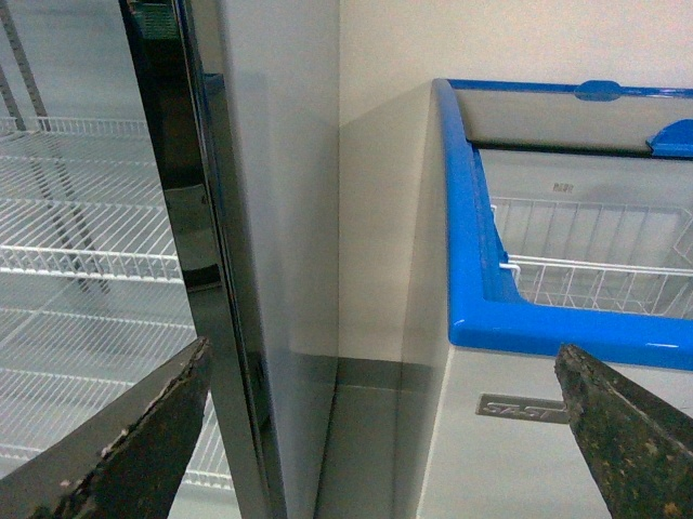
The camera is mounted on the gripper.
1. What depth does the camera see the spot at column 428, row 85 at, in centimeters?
72.7 cm
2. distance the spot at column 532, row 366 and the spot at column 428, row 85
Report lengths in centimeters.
56.6 cm
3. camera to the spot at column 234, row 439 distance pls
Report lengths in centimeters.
41.0 cm
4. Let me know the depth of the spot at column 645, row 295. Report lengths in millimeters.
642 mm
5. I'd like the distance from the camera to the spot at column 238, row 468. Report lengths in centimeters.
43.5 cm
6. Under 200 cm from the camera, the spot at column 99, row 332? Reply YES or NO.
YES
